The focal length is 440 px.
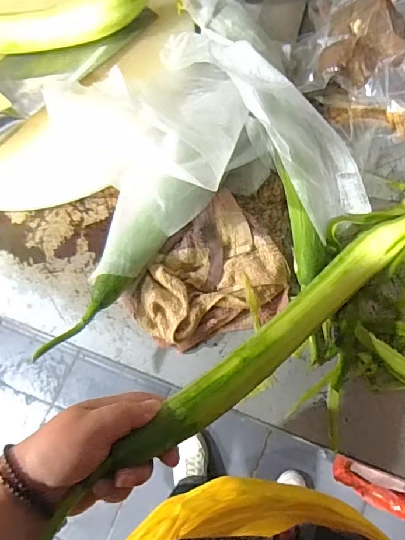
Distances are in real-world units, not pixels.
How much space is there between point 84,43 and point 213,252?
1.015 feet

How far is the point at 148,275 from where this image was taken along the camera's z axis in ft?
1.518

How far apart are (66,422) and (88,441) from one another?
0.074 feet

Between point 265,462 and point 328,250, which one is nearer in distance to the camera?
point 328,250

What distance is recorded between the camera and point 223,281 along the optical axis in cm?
47.0

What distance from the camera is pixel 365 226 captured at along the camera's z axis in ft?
1.585

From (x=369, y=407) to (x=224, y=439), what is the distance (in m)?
0.818

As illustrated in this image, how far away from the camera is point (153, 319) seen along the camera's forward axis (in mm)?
458

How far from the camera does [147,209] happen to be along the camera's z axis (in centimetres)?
46.1

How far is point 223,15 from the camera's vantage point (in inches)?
20.80

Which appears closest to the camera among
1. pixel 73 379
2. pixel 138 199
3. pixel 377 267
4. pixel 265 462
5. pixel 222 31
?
pixel 377 267

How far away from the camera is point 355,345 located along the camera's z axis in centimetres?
43.8

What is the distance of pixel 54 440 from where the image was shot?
11.51 inches

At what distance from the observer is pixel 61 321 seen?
504mm

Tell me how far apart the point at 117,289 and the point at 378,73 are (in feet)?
1.223

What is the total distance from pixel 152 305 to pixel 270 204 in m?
0.187

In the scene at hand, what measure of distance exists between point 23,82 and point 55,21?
0.079m

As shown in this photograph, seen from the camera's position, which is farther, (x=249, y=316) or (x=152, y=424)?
(x=249, y=316)

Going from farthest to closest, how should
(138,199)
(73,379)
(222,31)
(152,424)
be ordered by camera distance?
(73,379) > (222,31) > (138,199) > (152,424)

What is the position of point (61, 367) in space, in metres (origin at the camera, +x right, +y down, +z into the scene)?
(-0.411, 0.290, 1.307)

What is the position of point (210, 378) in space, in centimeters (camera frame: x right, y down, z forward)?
(0.7, 8.7, 34.4)

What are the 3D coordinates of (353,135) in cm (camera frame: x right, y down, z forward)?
(17.6, -15.5, 50.3)
